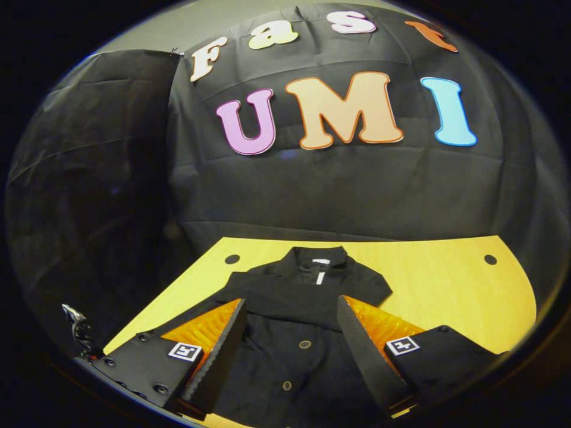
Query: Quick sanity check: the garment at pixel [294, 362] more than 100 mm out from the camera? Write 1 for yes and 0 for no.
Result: 1
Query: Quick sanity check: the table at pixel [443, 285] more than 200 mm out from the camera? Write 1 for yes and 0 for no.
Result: 1
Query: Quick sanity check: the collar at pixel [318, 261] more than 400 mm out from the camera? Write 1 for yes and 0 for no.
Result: 1
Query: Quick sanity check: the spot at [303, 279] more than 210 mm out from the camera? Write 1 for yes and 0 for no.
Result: 1
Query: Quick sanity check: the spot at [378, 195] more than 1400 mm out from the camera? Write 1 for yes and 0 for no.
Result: 0
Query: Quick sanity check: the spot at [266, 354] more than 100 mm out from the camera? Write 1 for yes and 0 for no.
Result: 1
